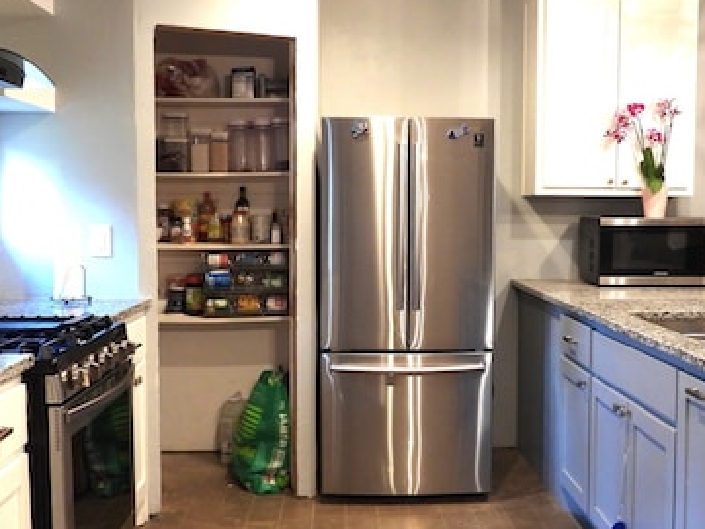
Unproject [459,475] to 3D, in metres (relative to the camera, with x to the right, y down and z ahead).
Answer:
(0.47, 0.91, 3.57)

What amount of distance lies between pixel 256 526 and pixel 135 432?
0.63m

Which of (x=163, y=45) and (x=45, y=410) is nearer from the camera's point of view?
(x=45, y=410)

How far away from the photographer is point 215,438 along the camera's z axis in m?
4.24

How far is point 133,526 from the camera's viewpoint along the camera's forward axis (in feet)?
9.38

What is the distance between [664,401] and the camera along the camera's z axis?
7.68ft

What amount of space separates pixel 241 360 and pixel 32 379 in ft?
7.02

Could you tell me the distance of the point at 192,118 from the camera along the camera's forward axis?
4134 mm

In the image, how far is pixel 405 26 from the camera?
4178 mm

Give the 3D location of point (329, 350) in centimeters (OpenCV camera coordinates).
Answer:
(-10, 37, 354)

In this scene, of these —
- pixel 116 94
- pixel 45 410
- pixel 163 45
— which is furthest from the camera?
pixel 163 45

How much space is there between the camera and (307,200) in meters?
3.58

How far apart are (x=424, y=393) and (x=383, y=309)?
403mm

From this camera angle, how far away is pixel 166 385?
13.8 ft

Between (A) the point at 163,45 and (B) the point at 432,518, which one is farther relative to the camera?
(A) the point at 163,45

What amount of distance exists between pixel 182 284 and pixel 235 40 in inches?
46.9

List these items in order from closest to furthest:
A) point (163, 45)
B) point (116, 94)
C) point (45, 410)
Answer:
point (45, 410)
point (116, 94)
point (163, 45)

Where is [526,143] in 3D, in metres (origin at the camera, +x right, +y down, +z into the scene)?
(0.86, -0.60, 4.07)

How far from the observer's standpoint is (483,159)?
11.4ft

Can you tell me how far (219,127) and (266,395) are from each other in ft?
4.41

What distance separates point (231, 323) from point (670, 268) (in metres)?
2.08

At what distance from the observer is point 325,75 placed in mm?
4199

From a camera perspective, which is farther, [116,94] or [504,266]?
[504,266]
